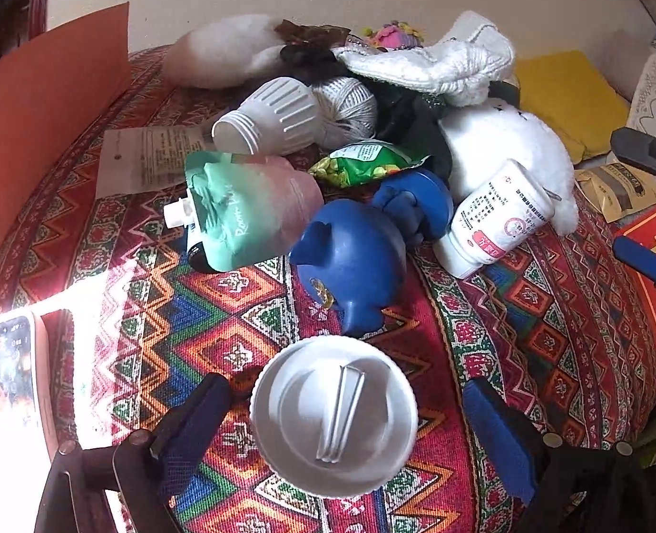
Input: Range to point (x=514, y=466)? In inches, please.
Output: Roughly 2.2 inches from the viewpoint.
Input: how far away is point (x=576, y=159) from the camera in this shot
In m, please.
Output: About 0.500 metres.
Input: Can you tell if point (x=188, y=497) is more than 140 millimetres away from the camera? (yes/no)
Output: No
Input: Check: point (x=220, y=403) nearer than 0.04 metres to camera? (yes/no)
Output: No
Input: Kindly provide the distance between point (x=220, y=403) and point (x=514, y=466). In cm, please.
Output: I'd say 9.7 centimetres.
